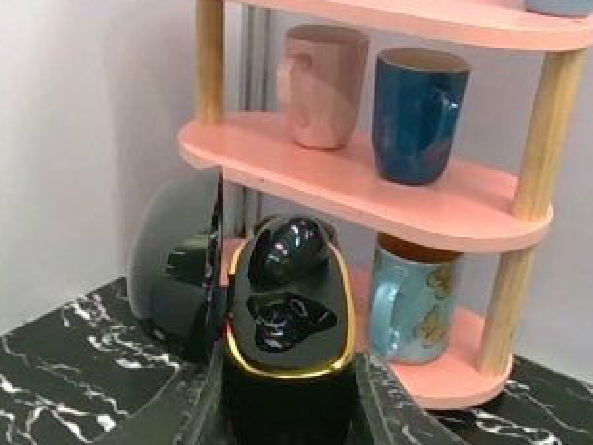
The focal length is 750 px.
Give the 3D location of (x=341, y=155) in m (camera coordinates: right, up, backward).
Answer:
(0.046, 0.068, -0.770)

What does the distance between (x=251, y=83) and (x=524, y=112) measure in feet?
1.169

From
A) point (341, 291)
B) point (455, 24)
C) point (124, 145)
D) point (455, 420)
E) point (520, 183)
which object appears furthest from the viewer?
point (124, 145)

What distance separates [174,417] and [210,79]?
0.718 meters

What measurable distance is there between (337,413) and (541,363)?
73.1 cm

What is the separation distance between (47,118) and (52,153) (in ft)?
0.125

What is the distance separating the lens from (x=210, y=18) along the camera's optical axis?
0.755 m

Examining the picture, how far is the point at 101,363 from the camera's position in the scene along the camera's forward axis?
74.9 centimetres

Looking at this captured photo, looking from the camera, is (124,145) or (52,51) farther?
(124,145)

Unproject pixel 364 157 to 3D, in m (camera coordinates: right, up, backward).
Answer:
(0.069, 0.066, -0.769)

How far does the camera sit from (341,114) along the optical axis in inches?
29.99

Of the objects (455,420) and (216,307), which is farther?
(455,420)

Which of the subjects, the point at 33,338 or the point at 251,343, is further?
the point at 33,338

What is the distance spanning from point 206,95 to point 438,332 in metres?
0.345

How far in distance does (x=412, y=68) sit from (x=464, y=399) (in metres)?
0.307

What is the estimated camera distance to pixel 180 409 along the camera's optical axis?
10.8cm

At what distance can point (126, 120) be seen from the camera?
0.842 meters

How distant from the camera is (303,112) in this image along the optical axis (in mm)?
761

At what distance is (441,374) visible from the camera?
2.356ft

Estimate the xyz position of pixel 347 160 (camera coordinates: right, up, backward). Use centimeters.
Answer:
(5.1, 6.1, -76.0)

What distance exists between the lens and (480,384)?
28.05 inches

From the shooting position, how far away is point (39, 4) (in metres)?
0.705

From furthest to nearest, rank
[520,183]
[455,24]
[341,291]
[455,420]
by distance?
[455,420] > [520,183] > [455,24] > [341,291]
